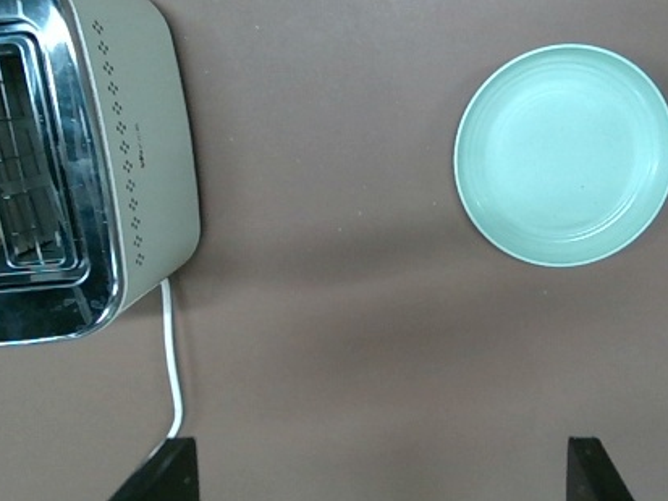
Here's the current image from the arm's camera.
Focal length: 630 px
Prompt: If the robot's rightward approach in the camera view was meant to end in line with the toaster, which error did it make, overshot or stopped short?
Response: overshot

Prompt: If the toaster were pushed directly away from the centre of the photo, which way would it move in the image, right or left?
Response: left

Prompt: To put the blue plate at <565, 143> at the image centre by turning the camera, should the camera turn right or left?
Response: right

